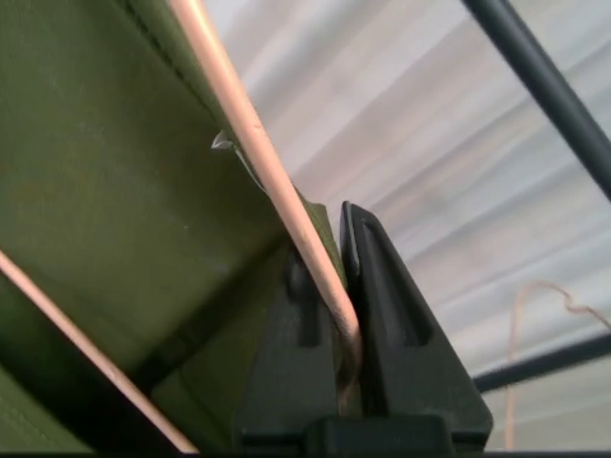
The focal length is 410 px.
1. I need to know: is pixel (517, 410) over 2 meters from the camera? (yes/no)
No.
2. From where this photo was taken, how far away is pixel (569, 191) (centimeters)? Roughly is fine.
93 centimeters.
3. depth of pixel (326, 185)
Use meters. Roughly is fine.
1.14 meters.
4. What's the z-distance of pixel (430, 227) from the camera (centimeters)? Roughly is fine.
109 centimeters.
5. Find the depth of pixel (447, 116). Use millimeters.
946 millimeters.
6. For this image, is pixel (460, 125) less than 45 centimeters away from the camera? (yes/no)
No.
